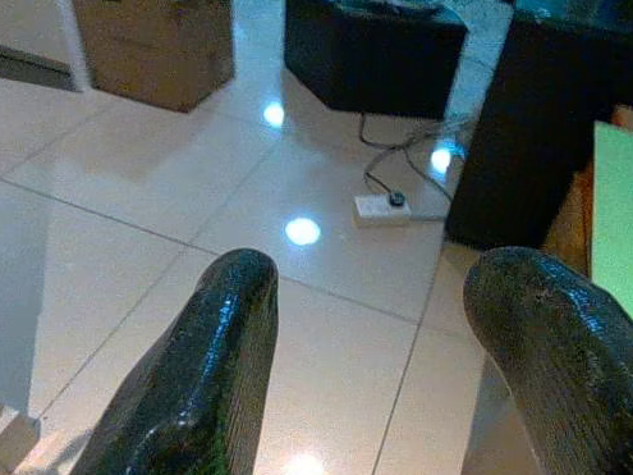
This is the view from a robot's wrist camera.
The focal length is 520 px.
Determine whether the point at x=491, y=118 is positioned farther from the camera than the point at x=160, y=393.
Yes
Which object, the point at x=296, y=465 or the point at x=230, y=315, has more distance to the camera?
The point at x=296, y=465
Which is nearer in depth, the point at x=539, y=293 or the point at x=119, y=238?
The point at x=539, y=293
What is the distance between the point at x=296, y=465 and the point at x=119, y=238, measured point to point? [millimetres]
Around 606 millimeters
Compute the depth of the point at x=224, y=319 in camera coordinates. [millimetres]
Around 73 millimeters
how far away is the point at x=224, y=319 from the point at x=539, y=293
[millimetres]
Around 48 millimeters
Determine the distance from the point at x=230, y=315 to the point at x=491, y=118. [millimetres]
Around 951 millimeters
